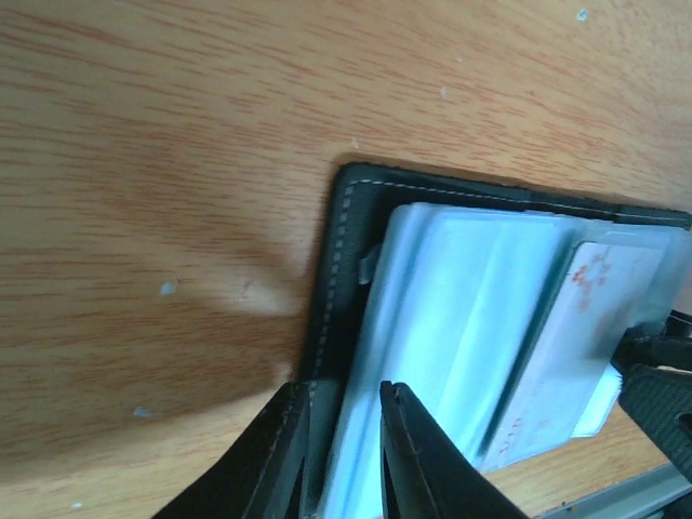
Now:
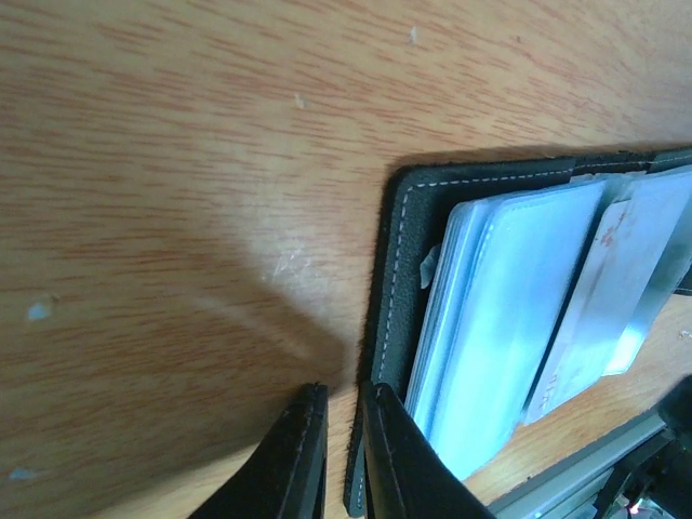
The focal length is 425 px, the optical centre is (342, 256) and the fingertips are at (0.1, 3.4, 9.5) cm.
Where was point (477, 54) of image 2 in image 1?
[495, 105]
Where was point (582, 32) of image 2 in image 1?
[589, 85]
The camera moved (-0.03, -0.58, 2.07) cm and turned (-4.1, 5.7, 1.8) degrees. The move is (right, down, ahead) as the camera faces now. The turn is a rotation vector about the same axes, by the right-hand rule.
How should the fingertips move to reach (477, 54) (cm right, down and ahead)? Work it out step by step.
In image 1: (495, 105)
Lens distortion: small
With the camera's turn undone = (495, 105) rotated by (4.1, -5.7, -1.8) degrees = (447, 71)
Parallax in x = 447 - 477 = -30 px
Pixels from centre = 447 - 342 = 105 px
Depth = (focal length * move right - pixels from centre * move ahead) / parallax = (425 * (-0.03) - 105 * 2.07) / (-30) = (-12.75 - 217.35) / (-30) = -230.1 / (-30) = 7.7 cm
Right of the camera = (x - centre x) * depth / focal length = (477 - 342) * 7.7 / 425 = 2.4 cm
Down from the camera = (y - centre y) * depth / focal length = (54 - 256) * 7.7 / 425 = -3.7 cm
Offset = (right, down, depth) - fingertips = (2.4, -3.7, 7.7) - (0.1, 3.4, 9.5) = (2.3, -7.1, -1.8) cm
Between the fingers? no
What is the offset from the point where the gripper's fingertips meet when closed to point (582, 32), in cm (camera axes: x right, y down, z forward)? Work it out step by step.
In image 1: (589, 85)
Lens distortion: small
With the camera's turn undone = (589, 85) rotated by (4.1, -5.7, -1.8) degrees = (536, 51)
Parallax in x = 536 - 582 = -46 px
Pixels from centre = 536 - 342 = 194 px
Depth = (focal length * move right - pixels from centre * move ahead) / parallax = (425 * (-0.03) - 194 * 2.07) / (-46) = (-12.75 - 401.58) / (-46) = -414.33 / (-46) = 9.0 cm
Right of the camera = (x - centre x) * depth / focal length = (582 - 342) * 9.0 / 425 = 5.1 cm
Down from the camera = (y - centre y) * depth / focal length = (32 - 256) * 9.0 / 425 = -4.7 cm
Offset = (right, down, depth) - fingertips = (5.1, -4.7, 9.0) - (0.1, 3.4, 9.5) = (5.0, -8.1, -0.5) cm
Between the fingers? no
